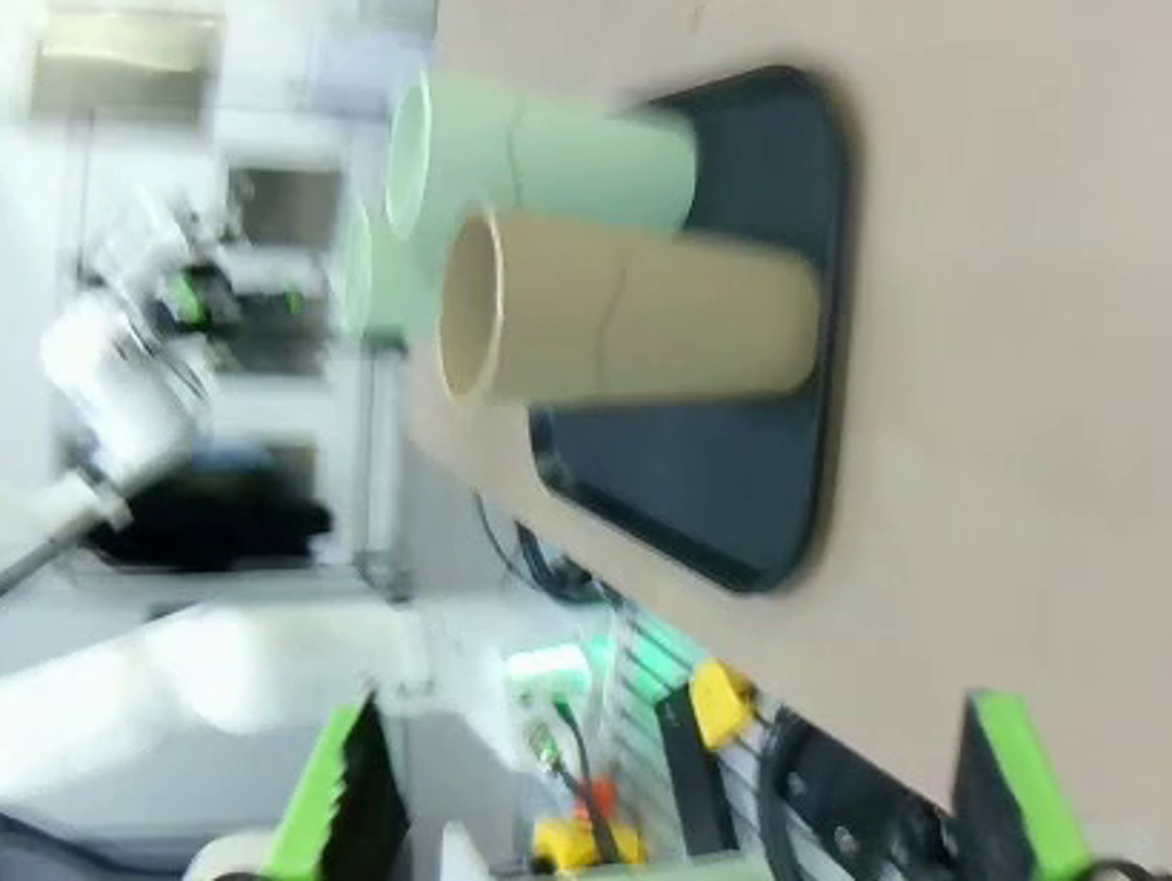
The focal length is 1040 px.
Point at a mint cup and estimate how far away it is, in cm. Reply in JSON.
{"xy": [473, 147], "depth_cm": 49.1}
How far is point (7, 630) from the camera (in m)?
3.658
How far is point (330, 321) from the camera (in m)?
4.137
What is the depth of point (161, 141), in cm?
371.6
